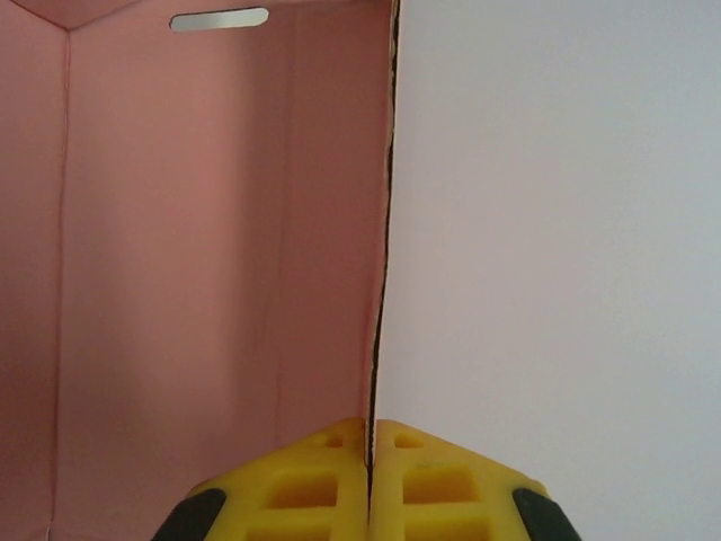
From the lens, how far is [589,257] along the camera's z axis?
1.567 feet

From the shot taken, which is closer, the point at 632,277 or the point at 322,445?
the point at 322,445

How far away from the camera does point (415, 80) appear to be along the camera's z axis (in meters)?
0.503

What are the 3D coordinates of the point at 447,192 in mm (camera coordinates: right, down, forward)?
(99, -91, 514)

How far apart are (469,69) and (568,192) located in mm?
173

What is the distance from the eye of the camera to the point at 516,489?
0.209 feet

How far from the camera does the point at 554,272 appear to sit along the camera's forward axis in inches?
19.36

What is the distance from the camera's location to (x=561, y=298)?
19.47 inches

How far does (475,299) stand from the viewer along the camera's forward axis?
52.6cm

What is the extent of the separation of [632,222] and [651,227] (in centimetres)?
1.8

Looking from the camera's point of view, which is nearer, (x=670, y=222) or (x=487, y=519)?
(x=487, y=519)

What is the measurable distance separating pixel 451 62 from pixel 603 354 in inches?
14.49

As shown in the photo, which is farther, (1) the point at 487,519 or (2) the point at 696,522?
(2) the point at 696,522

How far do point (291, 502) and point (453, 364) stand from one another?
50.0cm

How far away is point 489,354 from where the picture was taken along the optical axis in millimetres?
533

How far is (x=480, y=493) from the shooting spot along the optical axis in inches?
2.51

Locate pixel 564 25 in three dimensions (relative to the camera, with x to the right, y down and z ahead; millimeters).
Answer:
(207, -251, 446)
